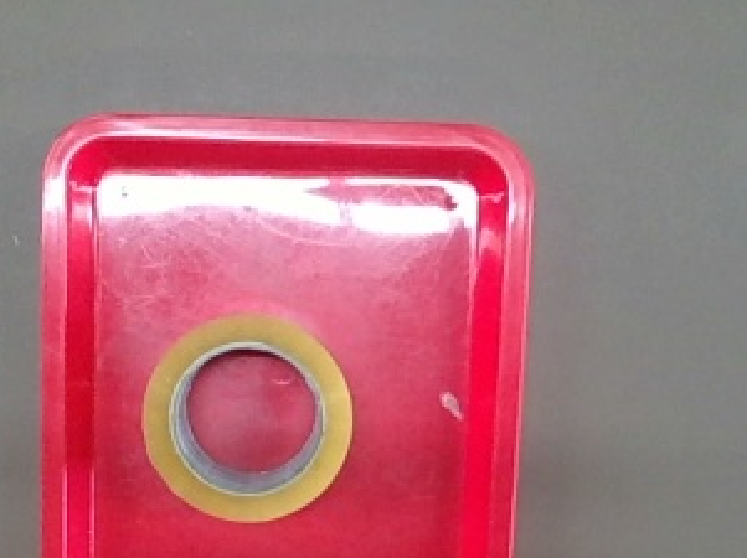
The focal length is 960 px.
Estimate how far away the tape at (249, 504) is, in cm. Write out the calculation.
True size ≈ 11.1 cm
Opposite edges: (248, 316), (248, 522)
Size in pixels = 522 - 316 = 206 px
Distance = focal length * true size / size in pixels = 960 * 11.1 / 206 = 51.7 cm
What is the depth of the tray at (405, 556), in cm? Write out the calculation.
True size ≈ 26.5 cm
Opposite edges: (42, 411), (518, 423)
Size in pixels = sqrt((518 - 42)^2 + (423 - 411)^2) = 476 px
Distance = focal length * true size / size in pixels = 960 * 26.5 / 476 = 53.4 cm
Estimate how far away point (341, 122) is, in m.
0.520
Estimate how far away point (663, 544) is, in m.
0.572
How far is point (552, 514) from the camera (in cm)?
57.0
